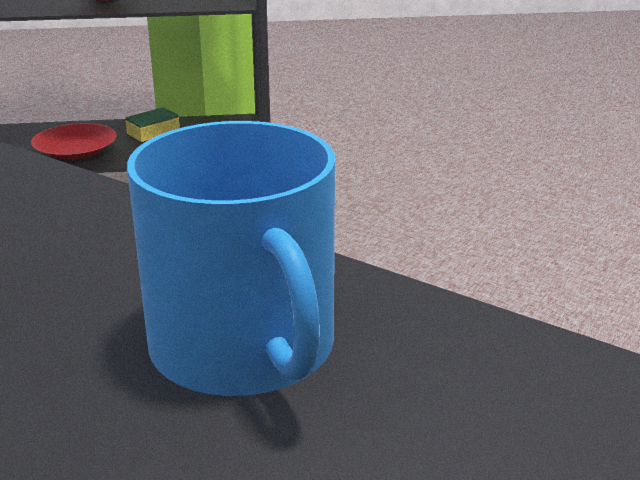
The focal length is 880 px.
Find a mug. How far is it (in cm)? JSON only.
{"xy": [230, 252], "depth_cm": 35.0}
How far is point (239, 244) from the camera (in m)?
0.349
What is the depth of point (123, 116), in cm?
256.4
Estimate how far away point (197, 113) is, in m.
1.905
